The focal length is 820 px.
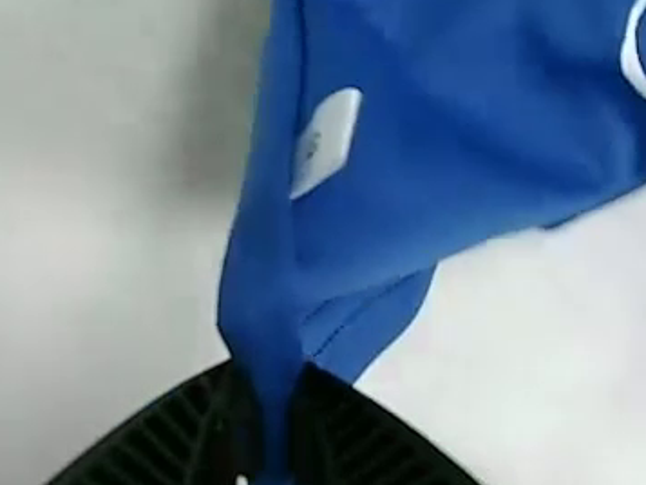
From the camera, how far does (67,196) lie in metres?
0.24

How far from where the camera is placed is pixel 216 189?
237mm

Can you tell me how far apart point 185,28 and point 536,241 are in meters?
0.12

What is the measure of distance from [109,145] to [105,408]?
0.08 meters

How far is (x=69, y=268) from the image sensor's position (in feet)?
0.80

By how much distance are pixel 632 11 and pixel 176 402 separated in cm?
16.0

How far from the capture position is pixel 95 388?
25.4 cm

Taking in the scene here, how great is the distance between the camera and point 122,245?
0.24 metres

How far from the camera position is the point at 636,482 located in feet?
0.83

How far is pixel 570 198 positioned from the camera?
8.60 inches

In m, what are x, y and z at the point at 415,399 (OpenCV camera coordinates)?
(0.029, 0.048, 0.251)

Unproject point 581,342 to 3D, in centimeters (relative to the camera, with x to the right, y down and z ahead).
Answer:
(7.7, 3.0, 24.4)

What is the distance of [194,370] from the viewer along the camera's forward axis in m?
0.25

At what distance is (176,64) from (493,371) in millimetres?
130

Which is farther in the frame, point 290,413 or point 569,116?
point 569,116

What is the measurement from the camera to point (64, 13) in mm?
225

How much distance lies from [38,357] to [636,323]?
181mm

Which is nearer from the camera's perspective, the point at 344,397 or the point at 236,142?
the point at 344,397

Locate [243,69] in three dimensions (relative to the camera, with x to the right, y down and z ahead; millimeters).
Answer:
(-22, -48, 228)

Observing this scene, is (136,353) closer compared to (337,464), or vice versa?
(337,464)

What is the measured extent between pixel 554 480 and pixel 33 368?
0.547 feet
